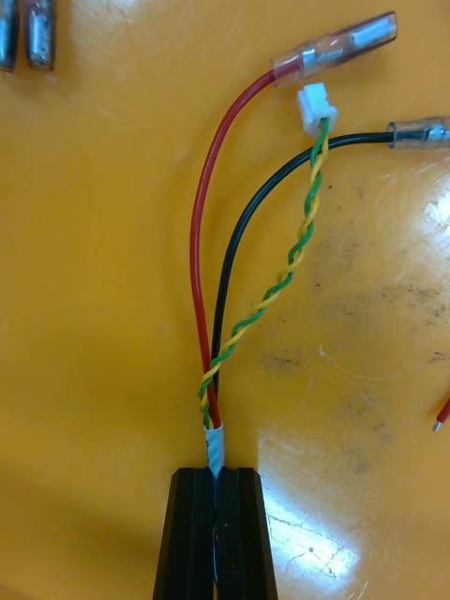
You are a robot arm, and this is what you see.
The range from the camera to pixel (128, 494) is 3.9 in.
The estimated depth of pixel (415, 149) from the camera is 2.9 in.
Pixel (163, 310) appears at a camera distance of 3.3 in.
Taking depth into account, pixel (366, 248) and pixel (128, 494) are 3.4 in apart.
The real-world distance between pixel (67, 17) and pixel (251, 316) is approximately 2.7 in.
A straight line from pixel (415, 149) to pixel (84, 315) would be 3.1 in long.
Looking through the camera, pixel (251, 316) is about 3.3 in away.
